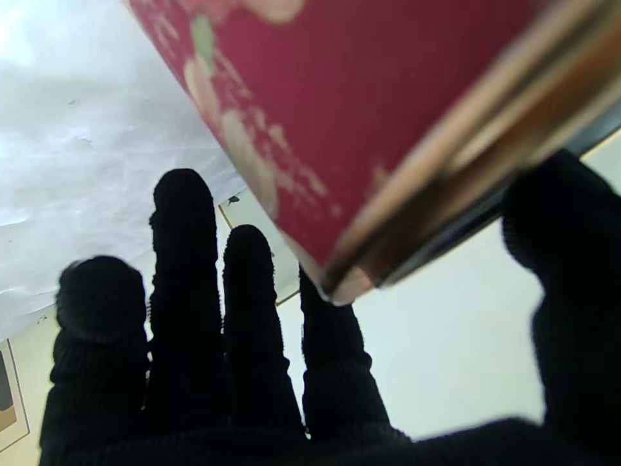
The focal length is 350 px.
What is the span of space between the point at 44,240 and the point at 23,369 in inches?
7.79

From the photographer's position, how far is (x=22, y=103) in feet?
0.55

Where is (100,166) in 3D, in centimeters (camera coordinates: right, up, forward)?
(-14.6, 4.6, 23.4)

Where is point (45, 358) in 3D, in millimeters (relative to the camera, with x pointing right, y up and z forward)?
(-282, -134, 349)

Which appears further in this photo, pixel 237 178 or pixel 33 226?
pixel 237 178

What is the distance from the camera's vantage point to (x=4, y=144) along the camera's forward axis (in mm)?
178

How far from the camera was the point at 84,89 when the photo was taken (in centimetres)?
18.2

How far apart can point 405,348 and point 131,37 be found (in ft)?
0.99

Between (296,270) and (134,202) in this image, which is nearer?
(134,202)

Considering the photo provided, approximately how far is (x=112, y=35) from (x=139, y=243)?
215mm

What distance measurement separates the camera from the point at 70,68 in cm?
16.8

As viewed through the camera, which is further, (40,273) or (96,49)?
(40,273)

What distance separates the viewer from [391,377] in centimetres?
30.9

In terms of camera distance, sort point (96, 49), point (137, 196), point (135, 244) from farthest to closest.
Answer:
point (135, 244)
point (137, 196)
point (96, 49)

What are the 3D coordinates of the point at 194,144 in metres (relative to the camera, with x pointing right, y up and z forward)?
(-0.092, 0.070, 0.274)

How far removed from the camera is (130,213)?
0.29 m

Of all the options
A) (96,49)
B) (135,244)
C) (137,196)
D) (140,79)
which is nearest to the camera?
(96,49)

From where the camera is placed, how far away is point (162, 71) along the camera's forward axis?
7.99 inches

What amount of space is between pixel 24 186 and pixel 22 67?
86 mm

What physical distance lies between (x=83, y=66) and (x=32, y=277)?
203 millimetres

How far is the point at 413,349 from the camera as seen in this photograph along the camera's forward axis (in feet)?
1.03

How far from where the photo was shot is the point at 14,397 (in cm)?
34.1

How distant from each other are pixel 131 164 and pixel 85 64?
0.288 ft
